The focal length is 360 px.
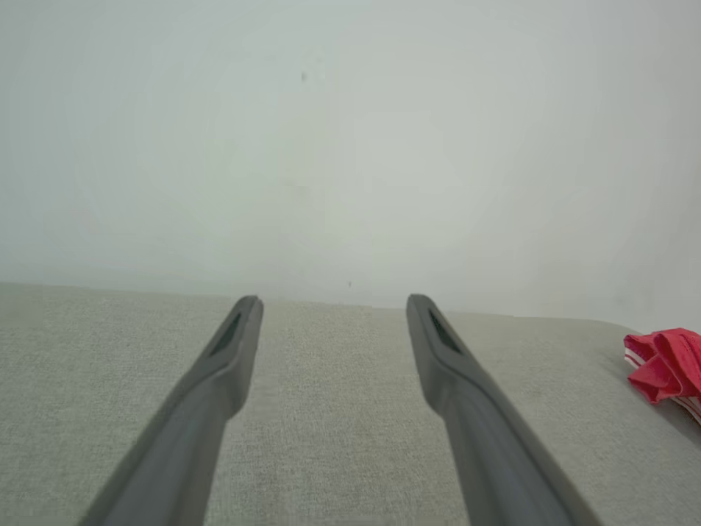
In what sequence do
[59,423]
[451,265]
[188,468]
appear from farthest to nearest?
1. [451,265]
2. [59,423]
3. [188,468]

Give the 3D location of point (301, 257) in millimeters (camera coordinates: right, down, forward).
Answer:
(-92, -9, 661)

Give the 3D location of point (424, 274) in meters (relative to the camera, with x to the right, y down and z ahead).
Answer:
(0.148, 0.024, 0.760)

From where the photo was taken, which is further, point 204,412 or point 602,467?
point 602,467

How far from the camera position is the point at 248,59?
495 mm

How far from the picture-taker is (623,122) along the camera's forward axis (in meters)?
0.726

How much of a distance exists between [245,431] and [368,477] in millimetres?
81

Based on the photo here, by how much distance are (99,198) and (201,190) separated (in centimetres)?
15.1

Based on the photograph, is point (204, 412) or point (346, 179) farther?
point (346, 179)

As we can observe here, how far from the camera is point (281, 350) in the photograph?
0.313 metres

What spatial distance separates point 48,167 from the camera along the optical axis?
0.478 meters

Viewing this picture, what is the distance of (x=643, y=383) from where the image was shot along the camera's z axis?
1.315 ft

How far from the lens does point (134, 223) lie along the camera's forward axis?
0.546 metres

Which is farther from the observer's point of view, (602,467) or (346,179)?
(346,179)

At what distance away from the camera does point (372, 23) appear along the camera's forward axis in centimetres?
52.3

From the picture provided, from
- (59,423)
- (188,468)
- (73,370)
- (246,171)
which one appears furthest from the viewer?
(246,171)

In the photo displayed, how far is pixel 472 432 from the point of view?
0.224 ft

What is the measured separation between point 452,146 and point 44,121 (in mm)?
629

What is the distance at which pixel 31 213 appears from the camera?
497 millimetres

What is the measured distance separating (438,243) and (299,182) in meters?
0.308

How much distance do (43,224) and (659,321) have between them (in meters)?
1.473

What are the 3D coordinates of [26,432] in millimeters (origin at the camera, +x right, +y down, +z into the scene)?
(-185, 98, 190)
